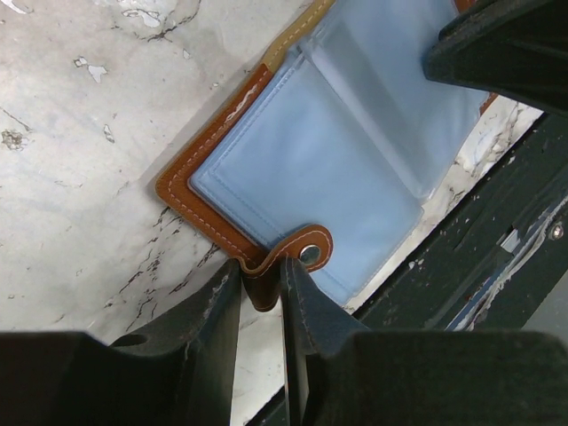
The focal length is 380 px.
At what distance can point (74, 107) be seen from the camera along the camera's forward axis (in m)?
0.114

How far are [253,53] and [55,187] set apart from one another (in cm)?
7.9

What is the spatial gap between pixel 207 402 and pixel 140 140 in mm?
84

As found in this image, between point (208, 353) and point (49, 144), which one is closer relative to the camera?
point (208, 353)

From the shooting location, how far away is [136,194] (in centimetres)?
12.8

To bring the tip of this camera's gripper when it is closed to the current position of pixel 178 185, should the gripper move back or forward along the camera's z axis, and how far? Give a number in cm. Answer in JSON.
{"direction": "back", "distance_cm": 1.9}

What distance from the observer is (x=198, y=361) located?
0.070m

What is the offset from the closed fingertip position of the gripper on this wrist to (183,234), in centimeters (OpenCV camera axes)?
(-2.8, -1.3, -1.0)

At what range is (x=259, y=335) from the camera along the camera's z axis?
167 millimetres

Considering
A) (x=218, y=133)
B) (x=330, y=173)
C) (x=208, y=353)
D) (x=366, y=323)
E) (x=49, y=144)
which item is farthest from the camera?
(x=366, y=323)

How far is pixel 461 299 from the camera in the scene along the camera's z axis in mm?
234

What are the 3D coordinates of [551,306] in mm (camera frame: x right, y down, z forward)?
(203, 71, 289)

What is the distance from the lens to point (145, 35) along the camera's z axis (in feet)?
0.390

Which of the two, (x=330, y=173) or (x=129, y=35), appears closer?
(x=129, y=35)

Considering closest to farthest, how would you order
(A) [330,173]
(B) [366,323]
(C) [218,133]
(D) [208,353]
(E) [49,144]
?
(D) [208,353] → (E) [49,144] → (C) [218,133] → (A) [330,173] → (B) [366,323]

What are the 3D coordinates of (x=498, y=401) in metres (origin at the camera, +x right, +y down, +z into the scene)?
(0.017, 0.015, 0.030)

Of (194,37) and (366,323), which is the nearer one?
(194,37)

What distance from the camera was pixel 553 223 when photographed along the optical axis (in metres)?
0.262

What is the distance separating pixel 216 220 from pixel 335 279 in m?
0.064

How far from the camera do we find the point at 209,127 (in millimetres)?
131

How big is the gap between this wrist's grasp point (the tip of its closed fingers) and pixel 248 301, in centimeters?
2.1

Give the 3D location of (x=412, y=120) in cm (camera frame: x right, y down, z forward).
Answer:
(5.7, -4.1, 17.2)

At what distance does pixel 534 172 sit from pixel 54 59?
0.262 m

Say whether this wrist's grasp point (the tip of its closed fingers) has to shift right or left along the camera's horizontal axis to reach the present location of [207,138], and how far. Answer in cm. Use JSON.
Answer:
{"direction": "left", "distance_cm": 1.8}

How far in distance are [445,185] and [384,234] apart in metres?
0.053

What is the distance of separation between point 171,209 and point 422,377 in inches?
4.56

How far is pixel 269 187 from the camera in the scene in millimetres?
145
